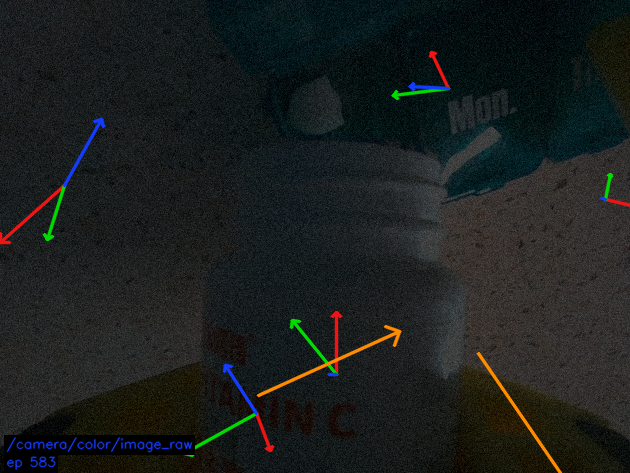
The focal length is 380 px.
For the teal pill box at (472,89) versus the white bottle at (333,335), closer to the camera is the white bottle.
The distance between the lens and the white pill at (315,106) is 3.3 inches.
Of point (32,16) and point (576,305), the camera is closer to point (32,16).
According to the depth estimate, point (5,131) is 3.6 inches from the camera.
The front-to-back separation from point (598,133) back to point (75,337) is 1.5 inches.
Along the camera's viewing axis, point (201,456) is 2.4 inches out.
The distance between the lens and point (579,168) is 4.6 inches.
